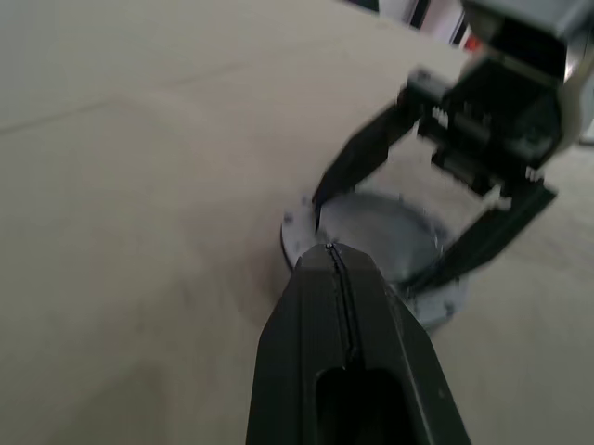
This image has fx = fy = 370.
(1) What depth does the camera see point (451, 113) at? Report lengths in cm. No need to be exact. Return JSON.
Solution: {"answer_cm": 17}
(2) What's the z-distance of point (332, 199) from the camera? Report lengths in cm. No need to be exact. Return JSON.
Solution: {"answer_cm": 19}
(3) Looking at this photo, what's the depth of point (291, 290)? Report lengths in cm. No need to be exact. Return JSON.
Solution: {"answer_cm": 7}
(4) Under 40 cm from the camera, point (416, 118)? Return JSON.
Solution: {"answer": true}
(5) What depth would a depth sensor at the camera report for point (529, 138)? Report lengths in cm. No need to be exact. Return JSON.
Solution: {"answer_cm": 15}
